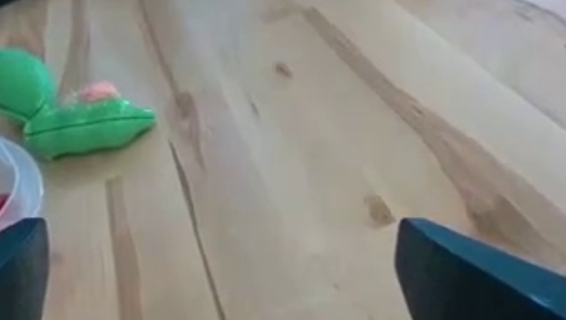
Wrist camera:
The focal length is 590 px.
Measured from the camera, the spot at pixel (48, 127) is 0.358 m away.
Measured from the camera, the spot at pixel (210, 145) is 0.344 m away.
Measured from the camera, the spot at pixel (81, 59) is 0.479 m away.
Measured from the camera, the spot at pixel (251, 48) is 0.420 m away.
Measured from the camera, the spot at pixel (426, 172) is 0.289 m away.
